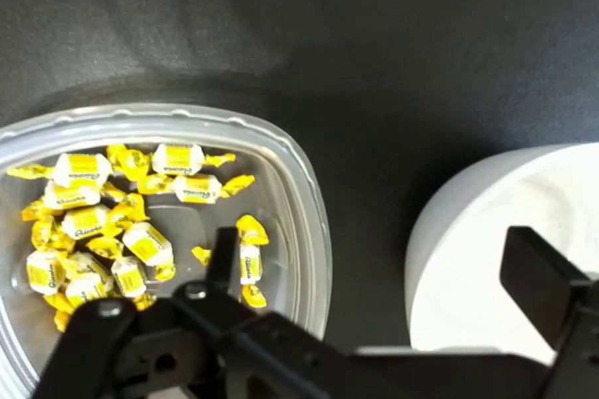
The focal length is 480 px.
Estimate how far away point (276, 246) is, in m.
0.279
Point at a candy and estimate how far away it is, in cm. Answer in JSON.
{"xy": [180, 158], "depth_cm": 24.9}
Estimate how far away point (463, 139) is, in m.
0.280
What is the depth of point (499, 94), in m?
0.273
